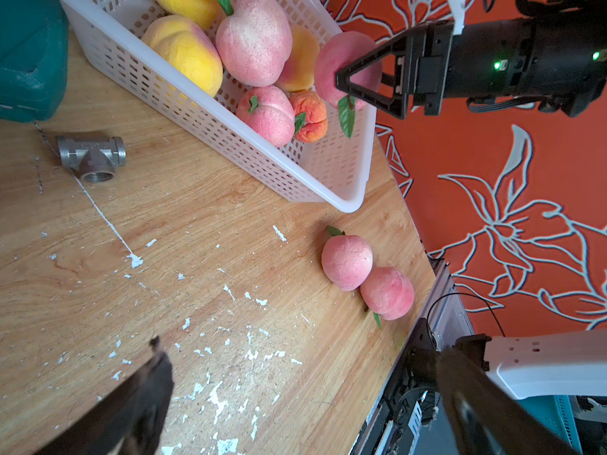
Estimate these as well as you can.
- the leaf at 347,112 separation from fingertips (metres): 0.269
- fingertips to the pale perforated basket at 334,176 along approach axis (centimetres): 28.4
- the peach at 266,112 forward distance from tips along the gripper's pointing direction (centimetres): 25.1
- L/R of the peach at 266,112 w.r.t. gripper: left
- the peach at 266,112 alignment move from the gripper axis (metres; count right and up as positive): [-0.034, 0.059]
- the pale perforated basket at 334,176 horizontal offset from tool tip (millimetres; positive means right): 54
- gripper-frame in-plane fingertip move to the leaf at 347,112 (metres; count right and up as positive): [0.059, 0.058]
